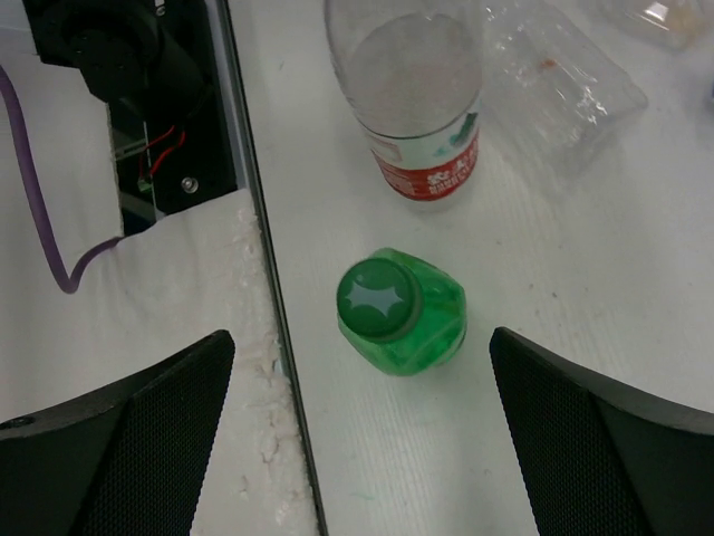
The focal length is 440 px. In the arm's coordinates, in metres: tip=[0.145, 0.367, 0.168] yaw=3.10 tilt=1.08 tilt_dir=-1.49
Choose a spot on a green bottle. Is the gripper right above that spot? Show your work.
Green bottle: pixel (399, 307)
Going straight down, the gripper lands at: (362, 328)
Error right in the picture ≈ 0.013 m
Error up in the picture ≈ 0.007 m
Picture right, in the arm's axes = (cos(yaw), sin(yaw)) = (cos(3.10), sin(3.10)) = (-0.999, 0.042)
Picture up, in the arm's axes = (-sin(yaw), cos(yaw)) = (-0.042, -0.999)
Move = error right · picture right + error up · picture up = 0.013 · (-0.999, 0.042) + 0.007 · (-0.042, -0.999) = (-0.013, -0.006) m
Target = tip + move = (0.145, 0.367) + (-0.013, -0.006) = (0.132, 0.361) m
Length of the move = √((-0.013)² + (-0.006)²) = 0.014 m
Lined up (within 0.02 m)? 0.014 < 0.02, so yes
